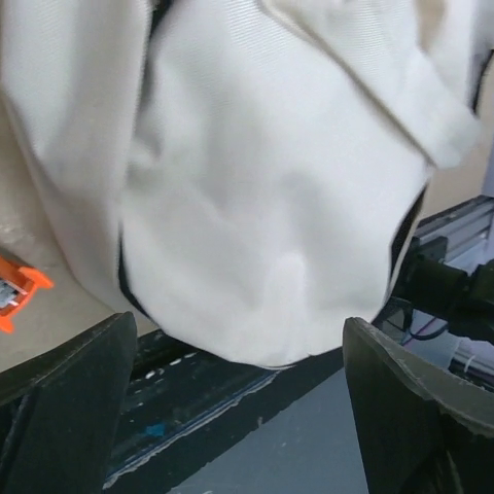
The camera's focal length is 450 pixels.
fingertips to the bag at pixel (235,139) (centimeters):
8.6
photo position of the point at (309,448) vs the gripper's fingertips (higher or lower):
lower
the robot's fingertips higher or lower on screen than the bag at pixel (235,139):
lower
